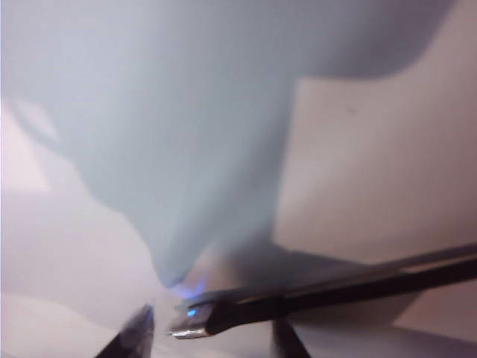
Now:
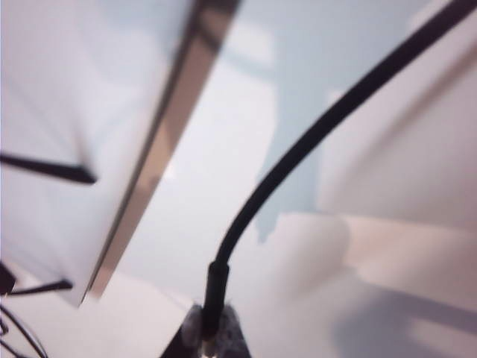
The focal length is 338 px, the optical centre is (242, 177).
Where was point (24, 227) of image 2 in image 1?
out of view
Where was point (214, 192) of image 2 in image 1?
out of view
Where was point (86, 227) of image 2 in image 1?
out of view
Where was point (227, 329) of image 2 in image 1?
on the gripper
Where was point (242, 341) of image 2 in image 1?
on the gripper
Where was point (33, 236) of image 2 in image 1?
out of view
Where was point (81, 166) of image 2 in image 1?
out of view
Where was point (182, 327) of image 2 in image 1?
on the gripper
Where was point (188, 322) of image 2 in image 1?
on the gripper
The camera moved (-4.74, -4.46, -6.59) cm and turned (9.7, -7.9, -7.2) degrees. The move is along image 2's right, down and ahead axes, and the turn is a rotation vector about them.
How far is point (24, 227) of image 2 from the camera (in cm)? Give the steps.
Match in image 1: out of view, so can't triangulate
Depth by eye ≈ 19.8 cm
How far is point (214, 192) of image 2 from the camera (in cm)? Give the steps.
Match in image 1: out of view, so can't triangulate
Depth by eye ≈ 13.4 cm
